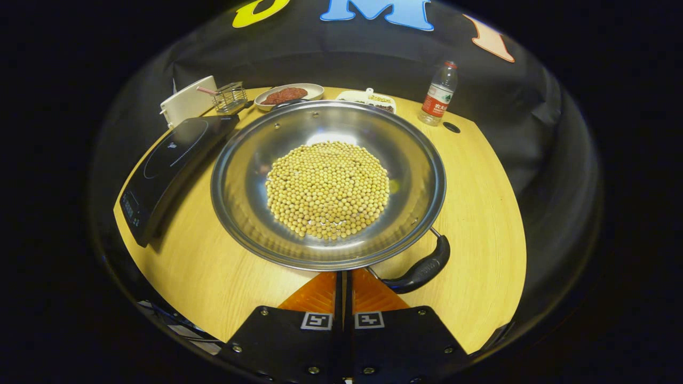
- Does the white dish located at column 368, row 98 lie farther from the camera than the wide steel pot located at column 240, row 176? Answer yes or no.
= Yes
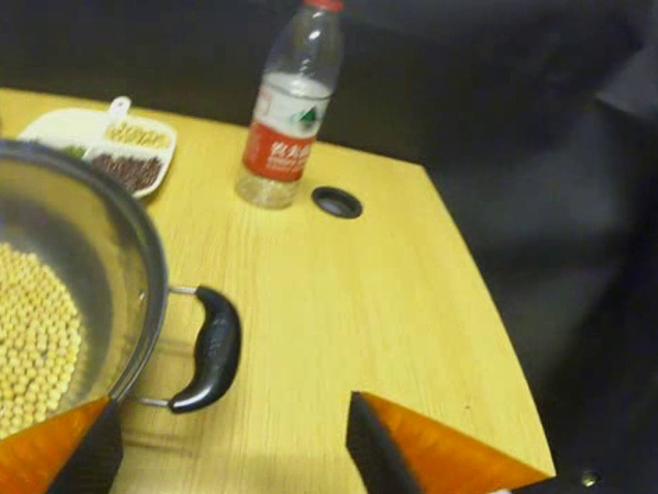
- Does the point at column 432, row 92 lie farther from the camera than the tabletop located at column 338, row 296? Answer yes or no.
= Yes
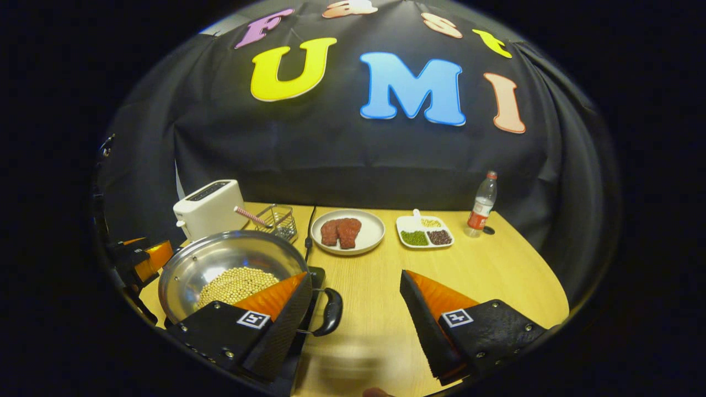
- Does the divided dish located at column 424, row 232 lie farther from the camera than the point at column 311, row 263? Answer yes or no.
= Yes
